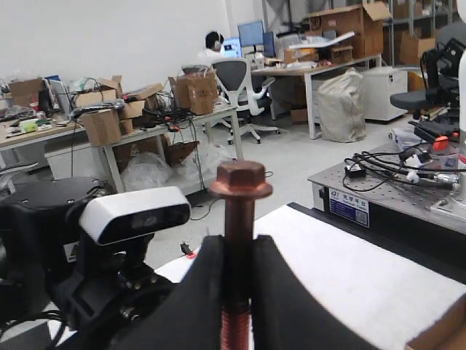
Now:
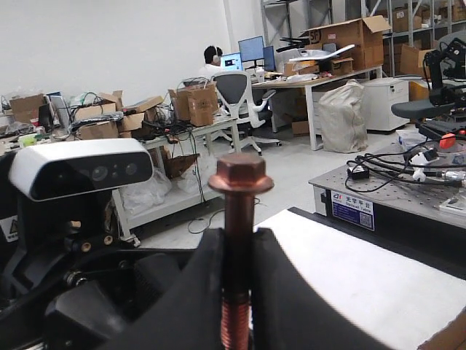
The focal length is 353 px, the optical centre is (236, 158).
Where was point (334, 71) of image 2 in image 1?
[334, 60]
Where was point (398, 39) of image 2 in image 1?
[398, 26]
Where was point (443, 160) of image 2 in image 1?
[436, 162]
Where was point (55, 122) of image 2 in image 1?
[55, 107]
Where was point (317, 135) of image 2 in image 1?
[315, 124]
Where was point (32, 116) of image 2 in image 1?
[31, 100]
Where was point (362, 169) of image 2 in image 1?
[359, 168]
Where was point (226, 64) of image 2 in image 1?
[226, 49]
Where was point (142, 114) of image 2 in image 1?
[142, 102]
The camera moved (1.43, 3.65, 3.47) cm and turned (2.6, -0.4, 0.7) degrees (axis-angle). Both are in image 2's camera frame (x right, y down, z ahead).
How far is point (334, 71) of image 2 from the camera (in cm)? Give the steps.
Same point in image 1: (334, 60)
Lens distortion: small
Without the rotation = (334, 60) rotated by (-2.6, 0.4, -0.7) degrees = (334, 76)
Shift in y = 76 - 71 = 5 px, too small to triangulate
Depth by eye ≈ 406.7 cm
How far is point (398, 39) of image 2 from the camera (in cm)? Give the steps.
Same point in image 1: (398, 26)
Lens distortion: small
Without the rotation = (398, 26) rotated by (-2.6, 0.4, -0.7) degrees = (397, 42)
Shift in y = 42 - 39 = 3 px, too small to triangulate
Depth by eye ≈ 530.4 cm
